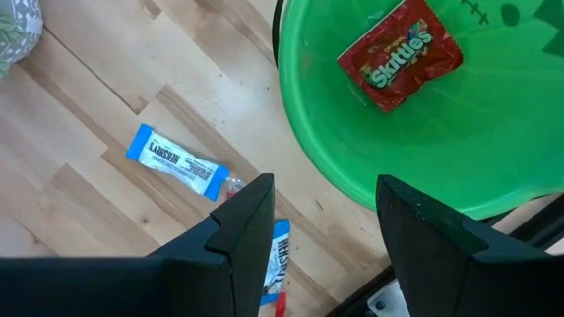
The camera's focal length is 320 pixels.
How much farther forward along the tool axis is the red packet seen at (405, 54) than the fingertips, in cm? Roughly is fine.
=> 18 cm
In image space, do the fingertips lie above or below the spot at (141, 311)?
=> above
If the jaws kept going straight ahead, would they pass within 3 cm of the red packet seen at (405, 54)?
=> no
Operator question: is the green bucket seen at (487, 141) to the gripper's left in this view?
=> no
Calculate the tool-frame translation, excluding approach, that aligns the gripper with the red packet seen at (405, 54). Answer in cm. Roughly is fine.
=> right by 7 cm / up by 3 cm
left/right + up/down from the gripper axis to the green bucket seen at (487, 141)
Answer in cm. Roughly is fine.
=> right by 11 cm / down by 2 cm
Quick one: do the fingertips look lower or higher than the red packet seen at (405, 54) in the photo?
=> lower
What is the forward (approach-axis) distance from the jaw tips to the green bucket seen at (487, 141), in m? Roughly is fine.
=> 0.10 m
